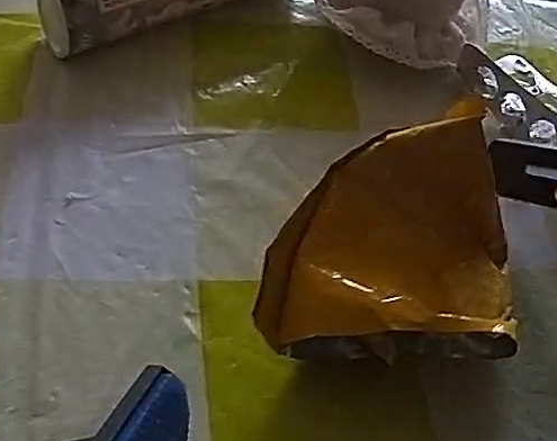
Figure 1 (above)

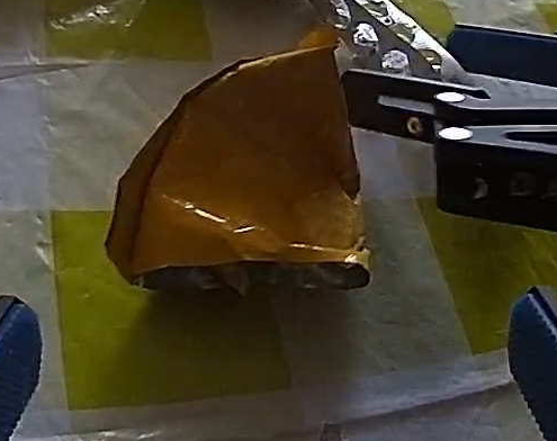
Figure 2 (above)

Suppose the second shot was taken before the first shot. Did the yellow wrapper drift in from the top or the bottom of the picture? The top
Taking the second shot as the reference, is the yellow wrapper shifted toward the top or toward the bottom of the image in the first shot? Toward the bottom
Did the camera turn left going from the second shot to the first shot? Yes
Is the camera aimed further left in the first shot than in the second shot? Yes
